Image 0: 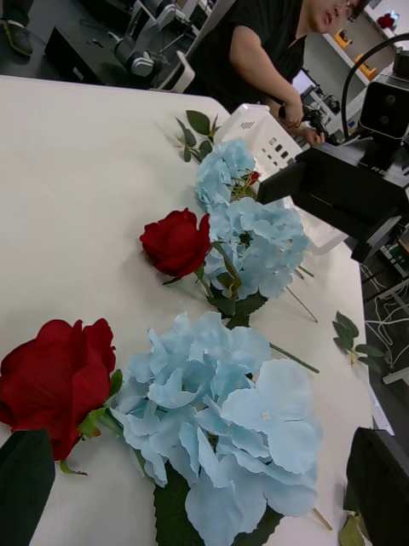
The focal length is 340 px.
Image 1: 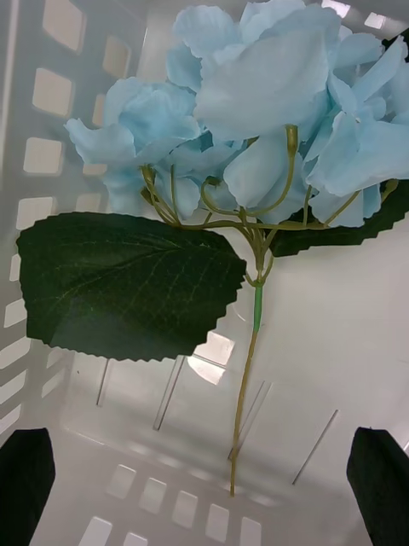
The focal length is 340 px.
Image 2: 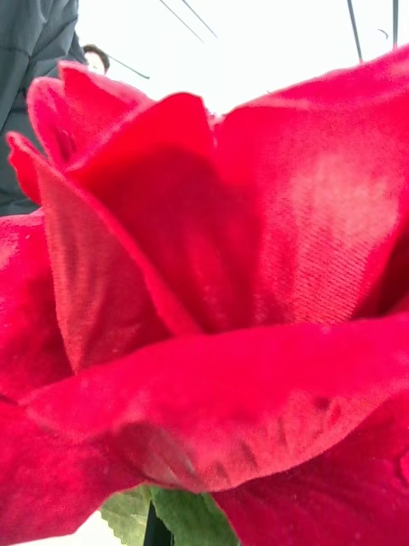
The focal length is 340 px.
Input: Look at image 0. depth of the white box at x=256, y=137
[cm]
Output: 93.5 centimetres
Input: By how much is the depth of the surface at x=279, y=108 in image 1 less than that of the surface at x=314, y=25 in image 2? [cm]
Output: 364.7 centimetres
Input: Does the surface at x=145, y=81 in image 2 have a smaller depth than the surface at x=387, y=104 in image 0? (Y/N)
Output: N
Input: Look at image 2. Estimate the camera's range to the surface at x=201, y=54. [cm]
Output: 529.5 centimetres
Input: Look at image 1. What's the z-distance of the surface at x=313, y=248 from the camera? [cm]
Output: 19.2 centimetres
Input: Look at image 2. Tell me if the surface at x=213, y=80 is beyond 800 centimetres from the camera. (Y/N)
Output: N
